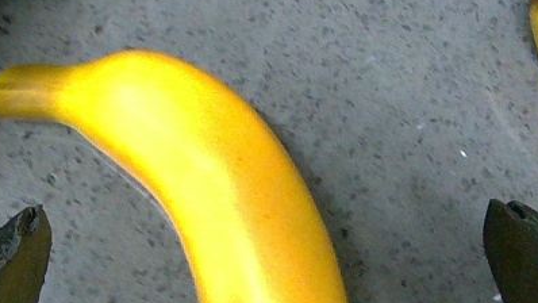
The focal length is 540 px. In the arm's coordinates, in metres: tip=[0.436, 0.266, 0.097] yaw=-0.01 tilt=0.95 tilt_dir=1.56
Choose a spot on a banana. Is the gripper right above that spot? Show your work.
Banana: pixel (207, 187)
Going straight down, the gripper lands at: (239, 242)
Error right in the image ≈ -0.008 m
Error up in the image ≈ 0.013 m
Image right, in the arm's axes = (cos(yaw), sin(yaw)) = (cos(-0.01), sin(-0.01)) = (1.000, -0.010)
Image up, in the arm's axes = (-sin(yaw), cos(yaw)) = (0.010, 1.000)
Move = error right × image right + error up × image up = -0.008 × (1.000, -0.010) + 0.013 × (0.010, 1.000) = (-0.008, 0.013) m
Target = tip + move = (0.436, 0.266) + (-0.008, 0.013) = (0.428, 0.279) m
Length of the move = √((-0.008)² + 0.013²) = 0.015 m
Lined up (within 0.02 m)? 0.015 < 0.02, so yes
